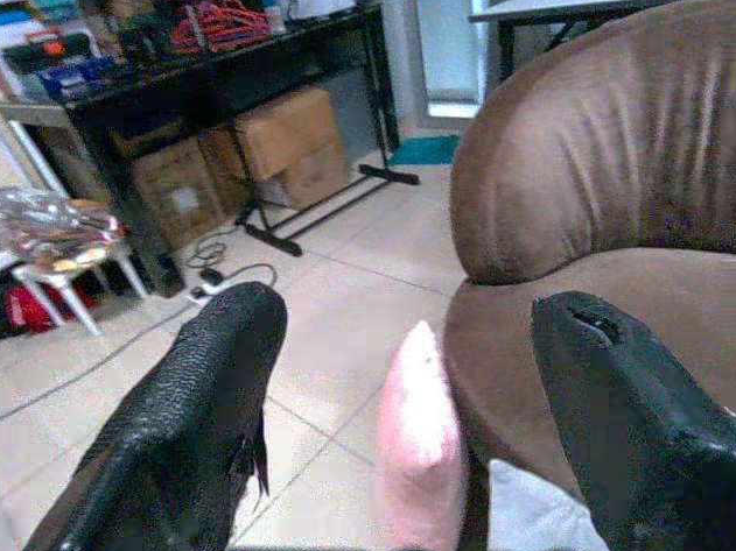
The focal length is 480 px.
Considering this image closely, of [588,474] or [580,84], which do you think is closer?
[588,474]

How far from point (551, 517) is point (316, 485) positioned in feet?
1.94

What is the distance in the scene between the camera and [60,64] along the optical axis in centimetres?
159.3

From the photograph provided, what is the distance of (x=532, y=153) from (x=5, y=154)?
1879 millimetres

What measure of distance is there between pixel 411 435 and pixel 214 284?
3.632 ft

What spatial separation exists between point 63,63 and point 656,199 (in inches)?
70.93

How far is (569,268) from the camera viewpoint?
79.6 cm

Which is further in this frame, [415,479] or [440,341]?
[440,341]

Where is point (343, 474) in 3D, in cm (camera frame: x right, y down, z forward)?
(-4.9, 41.0, 97.8)

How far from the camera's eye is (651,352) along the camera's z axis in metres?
0.07

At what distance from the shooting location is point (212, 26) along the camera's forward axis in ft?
4.79

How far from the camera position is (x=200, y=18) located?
1.43 metres

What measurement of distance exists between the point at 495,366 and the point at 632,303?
222 millimetres

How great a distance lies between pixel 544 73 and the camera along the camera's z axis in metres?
0.75

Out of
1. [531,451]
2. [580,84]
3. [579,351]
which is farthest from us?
[580,84]

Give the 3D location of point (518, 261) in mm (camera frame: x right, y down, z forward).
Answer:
(243, -23, 763)

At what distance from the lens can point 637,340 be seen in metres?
0.07

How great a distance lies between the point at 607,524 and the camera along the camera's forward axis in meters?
0.08

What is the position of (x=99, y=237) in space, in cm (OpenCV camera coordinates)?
(-80.9, -11.6, 143.8)

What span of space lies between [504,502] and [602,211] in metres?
0.50

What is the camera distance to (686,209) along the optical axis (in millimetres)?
755

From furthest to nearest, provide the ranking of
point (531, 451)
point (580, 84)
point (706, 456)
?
point (580, 84) > point (531, 451) > point (706, 456)

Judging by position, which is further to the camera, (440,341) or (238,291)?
(440,341)
